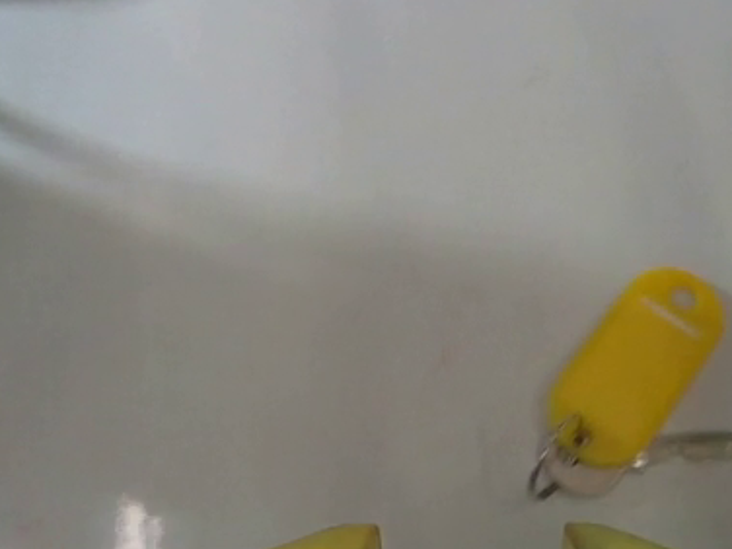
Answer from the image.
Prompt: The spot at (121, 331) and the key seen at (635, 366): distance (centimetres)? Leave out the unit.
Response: 11.0

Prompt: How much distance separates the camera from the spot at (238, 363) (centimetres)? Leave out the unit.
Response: 16.6

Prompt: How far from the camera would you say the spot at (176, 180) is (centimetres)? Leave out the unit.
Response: 18.8

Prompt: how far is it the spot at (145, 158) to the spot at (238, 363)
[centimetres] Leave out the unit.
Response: 5.9

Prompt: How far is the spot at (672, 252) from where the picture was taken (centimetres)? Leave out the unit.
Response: 16.5

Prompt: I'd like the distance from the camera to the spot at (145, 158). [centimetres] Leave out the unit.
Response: 19.1

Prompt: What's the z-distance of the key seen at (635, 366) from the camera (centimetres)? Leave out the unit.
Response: 15.2

